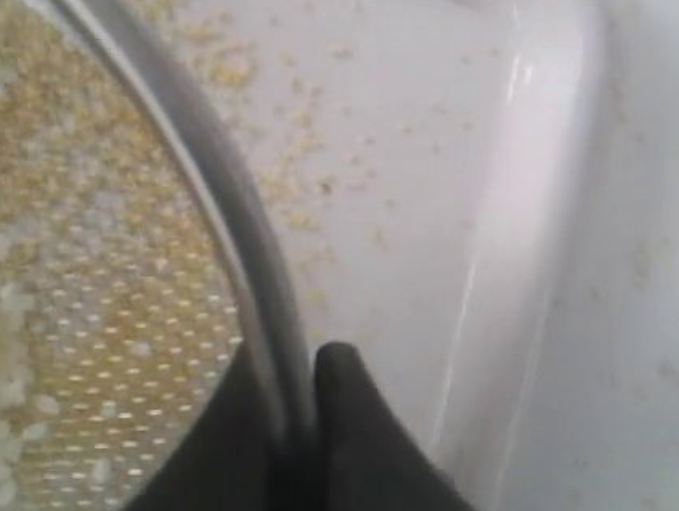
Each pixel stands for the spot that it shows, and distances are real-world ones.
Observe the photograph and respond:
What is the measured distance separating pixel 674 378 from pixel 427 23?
0.325 ft

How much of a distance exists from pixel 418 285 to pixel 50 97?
0.322 ft

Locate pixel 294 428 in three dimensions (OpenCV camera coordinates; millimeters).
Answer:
(-5, 19, 88)

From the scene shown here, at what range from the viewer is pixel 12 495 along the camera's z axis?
0.416 feet

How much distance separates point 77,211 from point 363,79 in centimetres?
8.3

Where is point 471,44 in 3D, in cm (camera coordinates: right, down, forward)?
(3.0, -4.8, 18.0)

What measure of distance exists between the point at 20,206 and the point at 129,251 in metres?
0.018

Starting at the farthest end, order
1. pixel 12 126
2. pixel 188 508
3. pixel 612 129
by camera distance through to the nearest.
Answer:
pixel 612 129, pixel 12 126, pixel 188 508

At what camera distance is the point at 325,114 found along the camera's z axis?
18.3cm

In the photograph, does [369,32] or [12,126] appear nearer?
[12,126]

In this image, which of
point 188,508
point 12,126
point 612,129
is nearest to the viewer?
point 188,508

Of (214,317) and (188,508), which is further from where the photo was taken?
(214,317)

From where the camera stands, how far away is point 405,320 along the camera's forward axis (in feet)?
0.615

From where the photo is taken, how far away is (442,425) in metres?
0.191

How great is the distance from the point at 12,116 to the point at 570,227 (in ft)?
0.391

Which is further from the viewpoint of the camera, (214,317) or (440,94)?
(440,94)

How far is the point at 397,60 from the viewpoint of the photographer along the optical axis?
0.593 ft

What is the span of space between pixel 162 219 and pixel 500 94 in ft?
0.300

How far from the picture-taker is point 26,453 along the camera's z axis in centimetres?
12.6

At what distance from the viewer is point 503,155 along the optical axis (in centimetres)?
18.2

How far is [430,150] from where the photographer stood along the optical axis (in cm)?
18.3

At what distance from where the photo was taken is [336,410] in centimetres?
9.6

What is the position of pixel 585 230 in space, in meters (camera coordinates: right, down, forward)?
(0.056, -0.006, 0.184)
